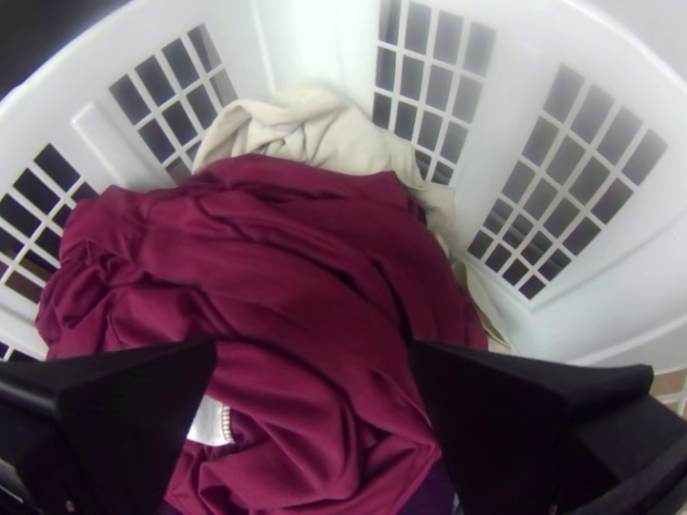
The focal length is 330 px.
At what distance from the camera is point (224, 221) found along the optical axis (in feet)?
0.542

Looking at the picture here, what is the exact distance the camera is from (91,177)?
16.7 centimetres

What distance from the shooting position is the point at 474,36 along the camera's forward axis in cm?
15.8

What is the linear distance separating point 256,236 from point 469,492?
0.145m

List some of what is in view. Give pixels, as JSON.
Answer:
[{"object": "basket", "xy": [629, 295]}]

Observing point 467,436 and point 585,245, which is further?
point 585,245

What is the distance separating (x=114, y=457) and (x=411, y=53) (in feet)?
0.828

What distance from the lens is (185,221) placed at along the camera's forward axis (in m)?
0.166

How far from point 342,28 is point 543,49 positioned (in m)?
0.141

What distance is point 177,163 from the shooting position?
0.223 metres

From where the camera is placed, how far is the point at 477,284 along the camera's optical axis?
0.289 metres

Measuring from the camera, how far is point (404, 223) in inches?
7.53

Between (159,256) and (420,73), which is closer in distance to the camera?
(159,256)

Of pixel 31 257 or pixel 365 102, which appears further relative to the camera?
pixel 365 102

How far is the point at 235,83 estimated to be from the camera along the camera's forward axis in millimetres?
221

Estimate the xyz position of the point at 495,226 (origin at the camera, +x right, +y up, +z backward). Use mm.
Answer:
(128, 26, -256)

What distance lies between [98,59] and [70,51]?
2.1 cm

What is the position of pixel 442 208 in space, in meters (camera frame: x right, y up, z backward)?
(0.085, 0.042, -0.271)
